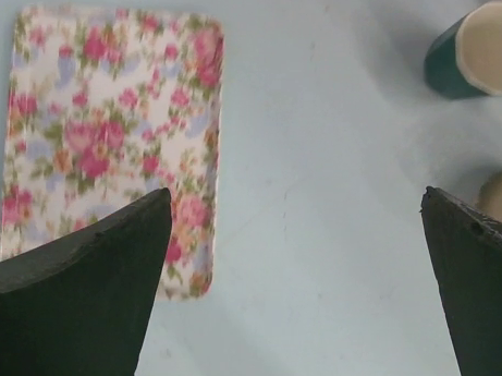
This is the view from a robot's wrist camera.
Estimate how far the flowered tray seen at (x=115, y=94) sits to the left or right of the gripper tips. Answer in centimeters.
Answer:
Estimate: 19 centimeters to the left.
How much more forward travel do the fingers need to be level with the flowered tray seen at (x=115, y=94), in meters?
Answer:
Still 0.25 meters.
